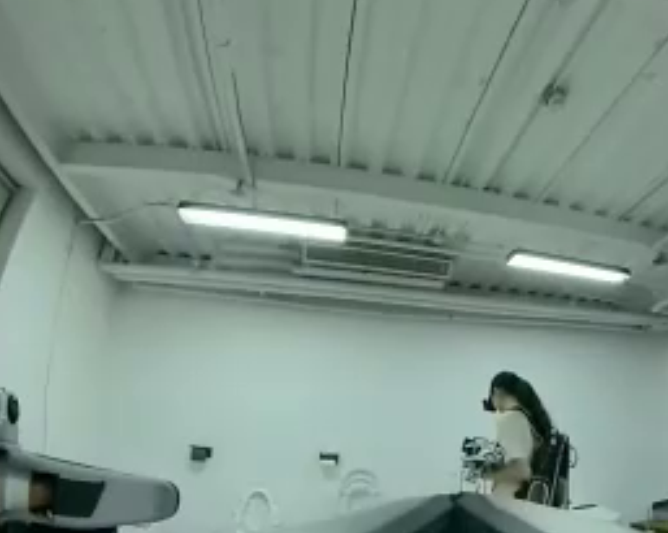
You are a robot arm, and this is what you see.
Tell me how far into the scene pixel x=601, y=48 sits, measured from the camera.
Pixel x=601, y=48 sits about 1.44 meters away.

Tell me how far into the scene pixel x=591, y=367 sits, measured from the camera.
Pixel x=591, y=367 sits about 3.53 meters away.

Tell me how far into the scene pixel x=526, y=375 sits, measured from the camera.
Pixel x=526, y=375 sits about 3.52 meters away.

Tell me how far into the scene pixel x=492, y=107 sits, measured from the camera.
Pixel x=492, y=107 sits about 1.94 meters away.

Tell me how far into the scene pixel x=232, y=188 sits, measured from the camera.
Pixel x=232, y=188 sits about 2.54 meters away.

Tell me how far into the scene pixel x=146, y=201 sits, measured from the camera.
Pixel x=146, y=201 sits about 3.19 meters away.

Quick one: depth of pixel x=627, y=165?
2.01 meters or so.

